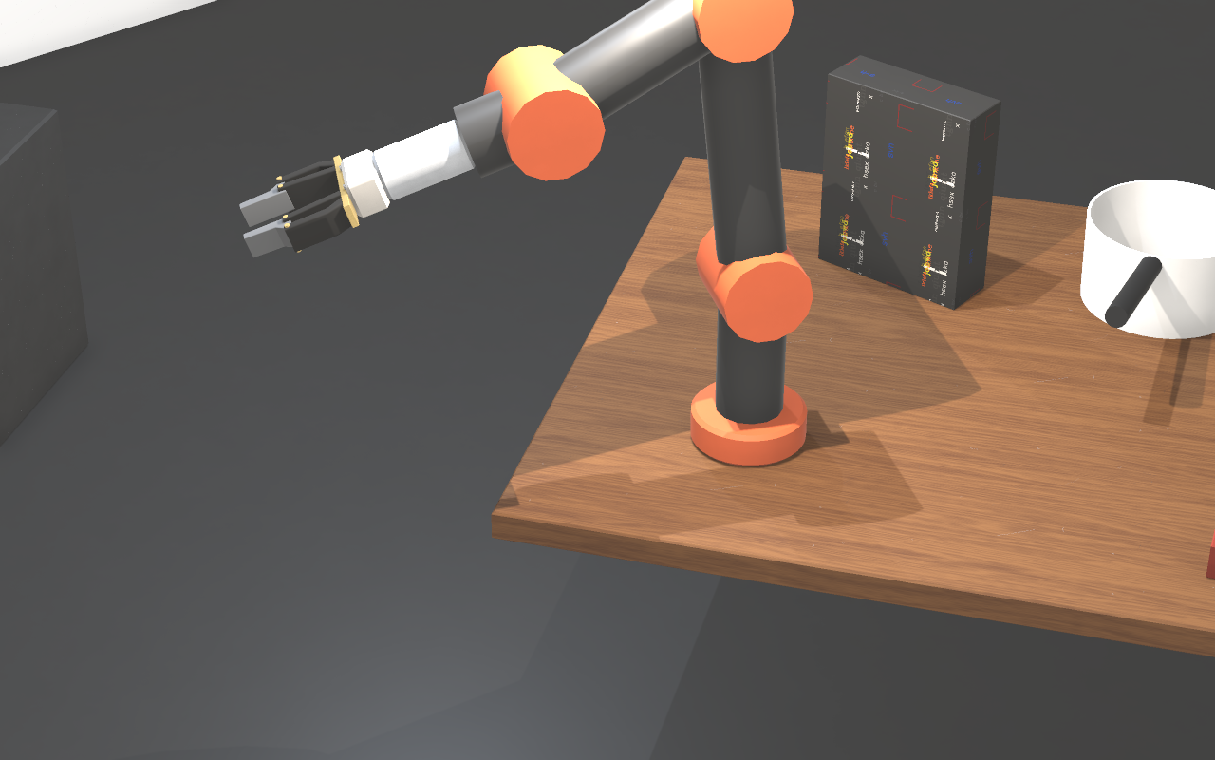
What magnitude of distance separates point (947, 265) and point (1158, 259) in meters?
0.215

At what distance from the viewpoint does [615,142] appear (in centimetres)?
426.6

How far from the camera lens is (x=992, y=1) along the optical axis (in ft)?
15.646

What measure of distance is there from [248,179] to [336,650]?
4.230 feet

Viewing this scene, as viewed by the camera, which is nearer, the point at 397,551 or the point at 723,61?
the point at 723,61

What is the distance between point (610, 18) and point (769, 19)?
2653mm

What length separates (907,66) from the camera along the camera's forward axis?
14.841ft

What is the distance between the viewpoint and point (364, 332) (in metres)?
3.731

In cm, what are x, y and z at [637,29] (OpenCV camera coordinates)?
(2.5, -29.6, 207.7)

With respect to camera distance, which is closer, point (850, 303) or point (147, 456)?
point (850, 303)

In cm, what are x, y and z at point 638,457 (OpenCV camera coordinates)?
(2.9, 7.3, 233.4)

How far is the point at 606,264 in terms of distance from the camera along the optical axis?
3.906m

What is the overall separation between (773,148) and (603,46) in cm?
19.4

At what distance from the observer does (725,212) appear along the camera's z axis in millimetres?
2202

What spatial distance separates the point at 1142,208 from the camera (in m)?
2.617

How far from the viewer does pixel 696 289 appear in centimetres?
259.9

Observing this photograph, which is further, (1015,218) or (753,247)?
(1015,218)
